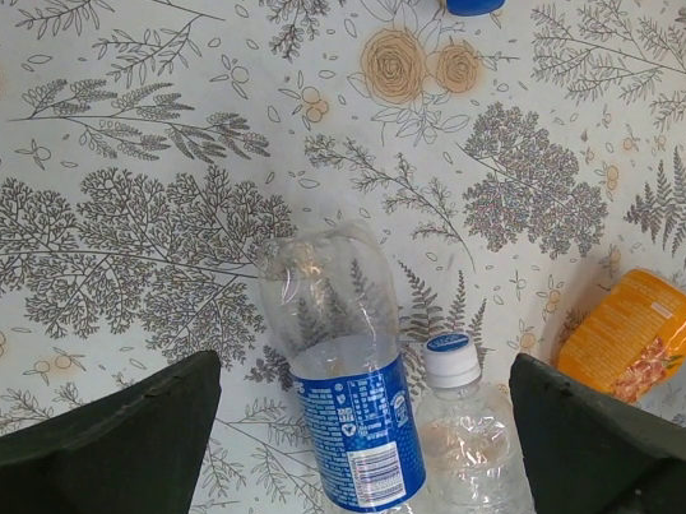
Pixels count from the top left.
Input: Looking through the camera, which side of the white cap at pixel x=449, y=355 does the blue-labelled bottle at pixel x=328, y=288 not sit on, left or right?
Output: Right.
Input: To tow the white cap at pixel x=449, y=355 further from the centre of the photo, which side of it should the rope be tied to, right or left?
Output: Right.
